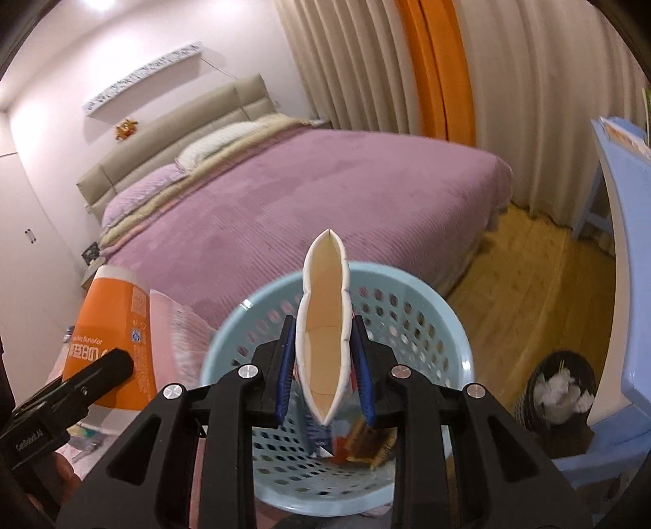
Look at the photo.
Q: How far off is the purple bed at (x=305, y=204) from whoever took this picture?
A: Roughly 0.805 metres from the viewpoint.
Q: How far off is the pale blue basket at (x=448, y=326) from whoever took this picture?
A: Roughly 0.203 metres from the viewpoint.
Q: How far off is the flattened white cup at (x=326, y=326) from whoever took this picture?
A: Roughly 0.102 metres from the viewpoint.
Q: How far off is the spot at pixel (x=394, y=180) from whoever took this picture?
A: Roughly 0.773 metres from the viewpoint.
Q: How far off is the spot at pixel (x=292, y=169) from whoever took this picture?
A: Roughly 1.103 metres from the viewpoint.
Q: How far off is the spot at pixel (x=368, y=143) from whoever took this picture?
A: Roughly 1.107 metres from the viewpoint.
